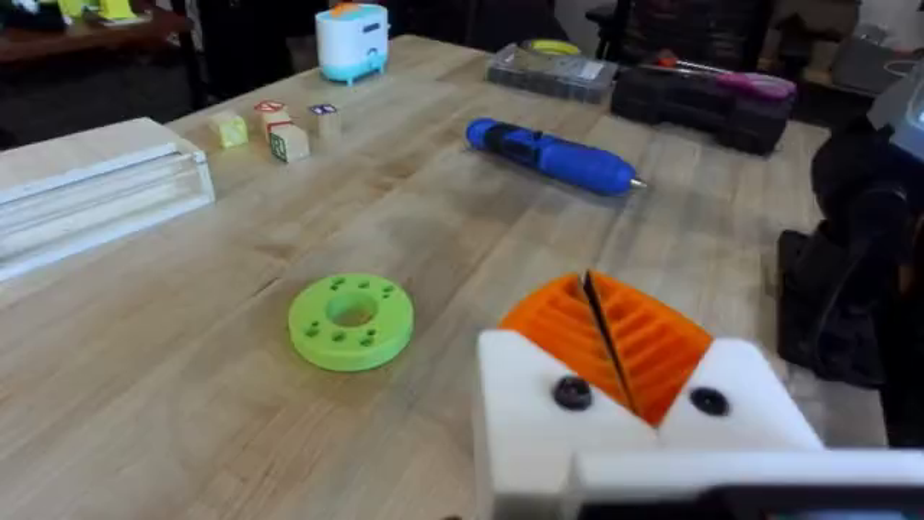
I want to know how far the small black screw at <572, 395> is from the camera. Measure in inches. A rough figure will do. 4in
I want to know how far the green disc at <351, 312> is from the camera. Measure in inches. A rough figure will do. 16in
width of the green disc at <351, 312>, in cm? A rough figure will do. 9cm
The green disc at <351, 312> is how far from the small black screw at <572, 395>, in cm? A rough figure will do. 31cm
